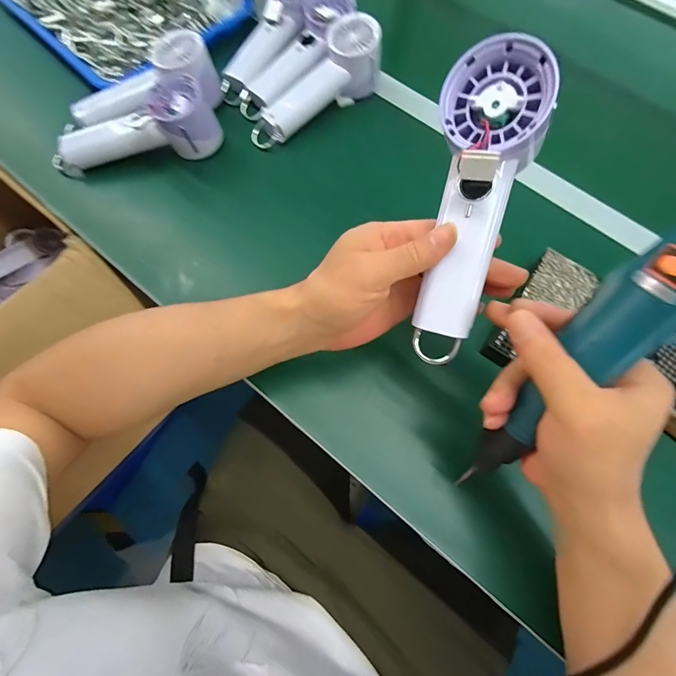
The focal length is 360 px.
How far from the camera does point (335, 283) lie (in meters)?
0.247

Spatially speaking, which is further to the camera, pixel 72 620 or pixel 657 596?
pixel 72 620

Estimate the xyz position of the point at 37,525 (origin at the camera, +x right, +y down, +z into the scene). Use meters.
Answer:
(-0.205, 0.128, 0.246)

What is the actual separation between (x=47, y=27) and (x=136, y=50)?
0.119 m

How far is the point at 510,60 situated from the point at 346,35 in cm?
31.1

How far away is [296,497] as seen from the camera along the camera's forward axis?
0.451 metres

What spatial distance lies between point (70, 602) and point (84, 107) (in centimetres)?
50.1

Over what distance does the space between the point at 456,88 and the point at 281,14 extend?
38.3 centimetres

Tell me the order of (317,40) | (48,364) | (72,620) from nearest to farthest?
(72,620), (48,364), (317,40)

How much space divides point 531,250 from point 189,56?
0.456 m

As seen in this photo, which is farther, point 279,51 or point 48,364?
point 279,51

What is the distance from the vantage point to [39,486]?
252 millimetres

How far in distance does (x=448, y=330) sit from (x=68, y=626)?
1.018ft

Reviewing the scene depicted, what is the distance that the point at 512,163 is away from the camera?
0.759 ft

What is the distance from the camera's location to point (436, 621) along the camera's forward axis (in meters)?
0.464

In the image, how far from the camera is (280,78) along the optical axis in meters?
0.463

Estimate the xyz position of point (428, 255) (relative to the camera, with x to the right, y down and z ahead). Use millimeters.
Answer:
(61, -55, 240)

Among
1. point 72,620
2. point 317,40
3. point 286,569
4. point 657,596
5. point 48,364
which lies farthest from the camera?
point 317,40

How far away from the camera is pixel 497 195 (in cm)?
22.9

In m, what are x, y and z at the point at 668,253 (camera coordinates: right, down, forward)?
(0.159, -0.041, 0.174)

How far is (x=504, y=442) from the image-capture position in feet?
0.853

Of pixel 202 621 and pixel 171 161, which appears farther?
pixel 171 161

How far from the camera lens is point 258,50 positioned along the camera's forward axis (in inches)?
18.35
